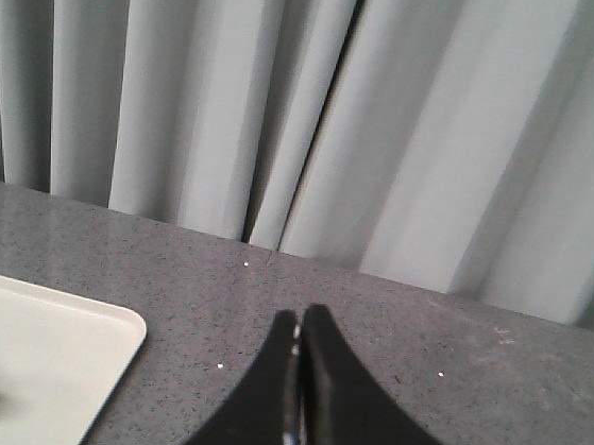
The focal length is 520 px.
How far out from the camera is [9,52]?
25.03 inches

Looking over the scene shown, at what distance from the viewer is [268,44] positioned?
0.594m

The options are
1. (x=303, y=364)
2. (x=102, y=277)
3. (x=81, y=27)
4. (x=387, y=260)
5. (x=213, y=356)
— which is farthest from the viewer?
(x=387, y=260)

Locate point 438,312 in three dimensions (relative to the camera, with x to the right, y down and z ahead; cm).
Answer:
(17.8, 11.4, 66.7)

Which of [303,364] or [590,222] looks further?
[590,222]

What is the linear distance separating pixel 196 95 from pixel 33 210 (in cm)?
25.2

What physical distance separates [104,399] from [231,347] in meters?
0.134

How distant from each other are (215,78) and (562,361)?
535 millimetres

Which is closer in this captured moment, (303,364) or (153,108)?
(303,364)

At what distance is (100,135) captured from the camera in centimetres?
70.5

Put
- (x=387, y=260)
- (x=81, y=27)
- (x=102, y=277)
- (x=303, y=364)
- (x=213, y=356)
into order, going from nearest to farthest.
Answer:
1. (x=303, y=364)
2. (x=213, y=356)
3. (x=102, y=277)
4. (x=81, y=27)
5. (x=387, y=260)

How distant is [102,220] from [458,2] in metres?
0.507

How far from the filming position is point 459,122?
627 millimetres

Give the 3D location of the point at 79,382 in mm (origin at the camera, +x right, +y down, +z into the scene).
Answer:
(-182, 134, 447)

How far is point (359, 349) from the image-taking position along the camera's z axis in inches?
22.42

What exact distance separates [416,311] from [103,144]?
0.468 metres

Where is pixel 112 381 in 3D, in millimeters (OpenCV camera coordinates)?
(-157, 135, 454)

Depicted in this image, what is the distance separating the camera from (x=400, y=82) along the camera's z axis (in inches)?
24.47

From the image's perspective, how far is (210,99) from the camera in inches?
25.01

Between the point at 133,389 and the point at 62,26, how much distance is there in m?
0.428

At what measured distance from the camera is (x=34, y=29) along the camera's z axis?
0.643 m

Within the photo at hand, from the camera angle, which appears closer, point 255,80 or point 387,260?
point 255,80

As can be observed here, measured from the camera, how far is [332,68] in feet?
1.972
